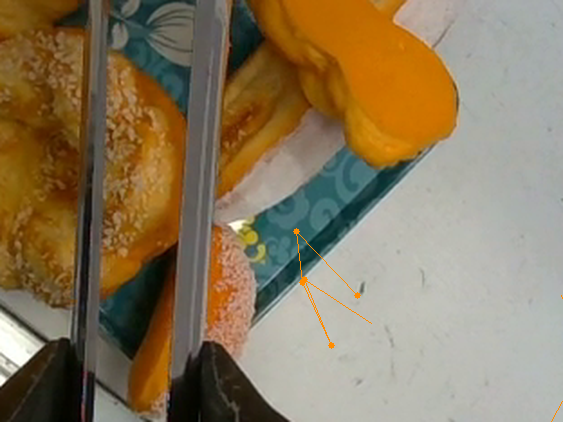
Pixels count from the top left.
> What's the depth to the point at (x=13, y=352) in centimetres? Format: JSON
{"estimate_cm": 39.4}
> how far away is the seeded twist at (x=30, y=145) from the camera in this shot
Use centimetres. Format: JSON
{"estimate_cm": 31.8}
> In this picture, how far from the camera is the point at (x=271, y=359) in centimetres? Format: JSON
{"estimate_cm": 45.5}
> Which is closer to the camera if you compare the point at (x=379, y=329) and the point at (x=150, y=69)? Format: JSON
{"estimate": "point at (x=150, y=69)"}
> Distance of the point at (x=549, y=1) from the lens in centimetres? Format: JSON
{"estimate_cm": 52.1}
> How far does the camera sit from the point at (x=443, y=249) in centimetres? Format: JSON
{"estimate_cm": 50.1}
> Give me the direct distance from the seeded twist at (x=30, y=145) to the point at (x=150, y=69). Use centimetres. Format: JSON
{"estimate_cm": 11.0}
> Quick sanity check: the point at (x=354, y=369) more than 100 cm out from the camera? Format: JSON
{"estimate": false}
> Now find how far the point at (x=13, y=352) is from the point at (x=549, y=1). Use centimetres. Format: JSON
{"estimate_cm": 42.0}
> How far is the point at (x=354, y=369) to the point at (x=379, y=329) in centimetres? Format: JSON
{"estimate_cm": 3.2}
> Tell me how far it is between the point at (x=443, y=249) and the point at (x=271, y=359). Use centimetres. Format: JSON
{"estimate_cm": 14.1}
